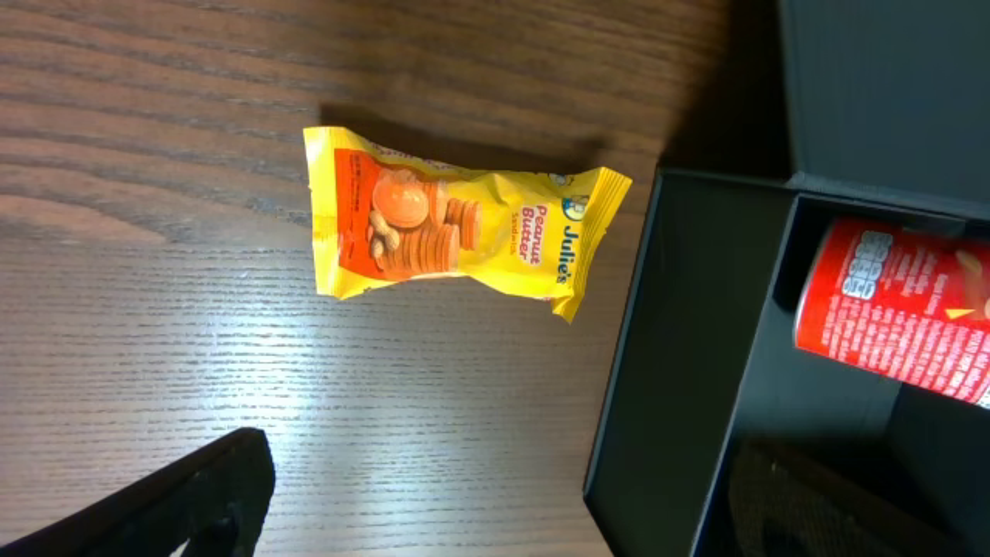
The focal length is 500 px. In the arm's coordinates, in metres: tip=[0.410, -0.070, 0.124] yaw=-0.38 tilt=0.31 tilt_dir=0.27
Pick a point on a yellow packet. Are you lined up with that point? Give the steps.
Yellow packet: pixel (418, 217)
Where the gripper would land: (419, 275)
Error right in the picture ≈ -0.002 m
Error up in the picture ≈ 0.030 m
Picture right, in the arm's axes = (cos(yaw), sin(yaw)) = (cos(-0.38), sin(-0.38)) = (0.929, -0.371)
Picture up, in the arm's axes = (-sin(yaw), cos(yaw)) = (0.371, 0.929)
Move = error right × picture right + error up × picture up = -0.002 × (0.929, -0.371) + 0.030 × (0.371, 0.929) = (0.009, 0.029) m
Goal = tip + move = (0.410, -0.070) + (0.009, 0.029) = (0.419, -0.041) m
Distance to move = √(0.009² + 0.029²) = 0.030 m
Lined up (within 0.02 m)? 0.030 ≥ 0.02, so no
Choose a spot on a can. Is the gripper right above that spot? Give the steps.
Can: pixel (891, 317)
Where the gripper would land: (419, 275)
Error right in the picture ≈ 0.186 m
Error up in the picture ≈ -0.010 m
Picture right, in the arm's axes = (cos(yaw), sin(yaw)) = (cos(-0.38), sin(-0.38)) = (0.929, -0.371)
Picture up, in the arm's axes = (-sin(yaw), cos(yaw)) = (0.371, 0.929)
Move = error right × picture right + error up × picture up = 0.186 × (0.929, -0.371) + (-0.010) × (0.371, 0.929) = (0.169, -0.078) m
Goal = tip + move = (0.410, -0.070) + (0.169, -0.078) = (0.579, -0.148) m
Distance to move = √(0.169² + (-0.078)²) = 0.186 m
Lined up (within 0.02 m)? 0.186 ≥ 0.02, so no
